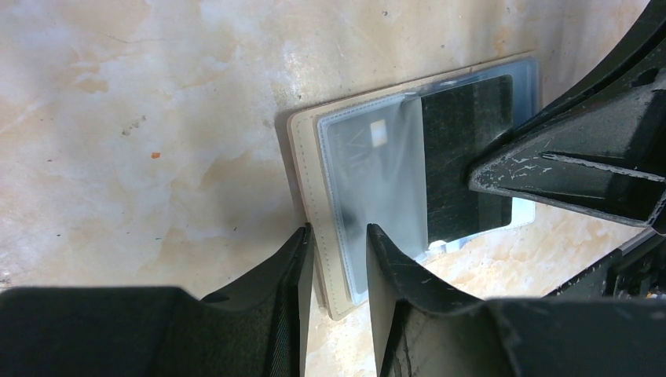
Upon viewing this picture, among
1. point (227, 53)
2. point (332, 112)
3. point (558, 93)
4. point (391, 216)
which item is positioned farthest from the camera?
point (558, 93)

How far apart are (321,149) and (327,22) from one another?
50mm

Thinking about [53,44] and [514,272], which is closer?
[53,44]

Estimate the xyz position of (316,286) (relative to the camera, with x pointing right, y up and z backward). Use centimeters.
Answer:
(-1.1, -4.7, -16.5)

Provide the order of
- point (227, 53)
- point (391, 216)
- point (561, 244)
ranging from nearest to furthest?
point (227, 53)
point (391, 216)
point (561, 244)

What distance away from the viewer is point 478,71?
172mm

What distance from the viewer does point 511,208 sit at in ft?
0.672

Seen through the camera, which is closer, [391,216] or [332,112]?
[332,112]

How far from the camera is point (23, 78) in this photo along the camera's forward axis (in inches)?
3.72

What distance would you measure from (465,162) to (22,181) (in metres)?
0.180

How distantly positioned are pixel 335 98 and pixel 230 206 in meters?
0.062

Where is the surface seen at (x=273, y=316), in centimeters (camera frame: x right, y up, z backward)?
(-1.3, -2.5, -6.6)

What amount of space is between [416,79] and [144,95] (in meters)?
0.113

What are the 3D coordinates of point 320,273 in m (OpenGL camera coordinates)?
(-0.009, -0.041, -0.162)

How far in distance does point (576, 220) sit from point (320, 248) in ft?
0.777

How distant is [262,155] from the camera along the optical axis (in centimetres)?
13.4

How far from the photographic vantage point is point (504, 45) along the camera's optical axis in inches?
7.13

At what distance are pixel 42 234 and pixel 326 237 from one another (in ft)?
0.332

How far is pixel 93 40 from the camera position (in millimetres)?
99

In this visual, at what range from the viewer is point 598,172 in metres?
0.160

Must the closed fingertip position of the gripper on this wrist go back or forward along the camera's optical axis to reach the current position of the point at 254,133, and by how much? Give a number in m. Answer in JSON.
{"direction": "back", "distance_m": 0.019}

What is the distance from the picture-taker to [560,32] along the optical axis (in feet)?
0.655

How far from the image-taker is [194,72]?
11.4 cm

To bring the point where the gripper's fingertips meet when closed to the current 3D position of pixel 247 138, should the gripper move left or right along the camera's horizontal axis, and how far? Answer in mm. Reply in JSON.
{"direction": "left", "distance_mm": 35}

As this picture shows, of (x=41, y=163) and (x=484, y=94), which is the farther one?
(x=484, y=94)

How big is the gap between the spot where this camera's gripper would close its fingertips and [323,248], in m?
0.013

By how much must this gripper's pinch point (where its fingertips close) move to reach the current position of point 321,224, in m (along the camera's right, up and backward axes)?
(-0.008, 0.003, -0.003)
